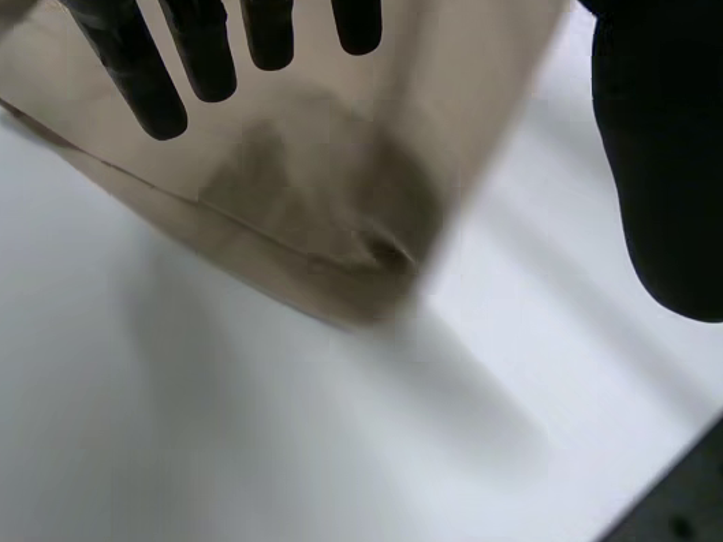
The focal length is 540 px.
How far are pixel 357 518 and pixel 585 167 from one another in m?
0.234

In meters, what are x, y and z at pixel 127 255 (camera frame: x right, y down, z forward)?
(-0.118, -0.008, 0.273)

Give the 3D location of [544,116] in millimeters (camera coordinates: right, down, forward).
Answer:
(115, -97, 332)

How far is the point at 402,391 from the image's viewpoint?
0.253m

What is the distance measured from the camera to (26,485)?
0.743ft

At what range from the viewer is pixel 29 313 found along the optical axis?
0.843 ft

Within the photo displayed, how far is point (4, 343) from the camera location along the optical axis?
0.820 ft

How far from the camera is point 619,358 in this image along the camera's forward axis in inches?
10.64

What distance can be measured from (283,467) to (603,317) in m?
0.177

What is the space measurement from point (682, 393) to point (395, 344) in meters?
0.147

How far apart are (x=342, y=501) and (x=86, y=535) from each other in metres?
0.104

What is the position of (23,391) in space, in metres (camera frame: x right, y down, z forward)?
(-0.150, 0.054, 0.242)

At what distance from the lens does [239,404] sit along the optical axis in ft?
0.807

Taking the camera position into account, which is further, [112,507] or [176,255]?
[176,255]

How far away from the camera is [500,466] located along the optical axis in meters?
0.244

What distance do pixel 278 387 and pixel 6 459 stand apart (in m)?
0.116

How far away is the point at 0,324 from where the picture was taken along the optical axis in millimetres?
254

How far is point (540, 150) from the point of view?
1.048 ft

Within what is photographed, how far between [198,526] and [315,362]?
0.273ft

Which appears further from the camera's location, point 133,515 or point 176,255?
point 176,255
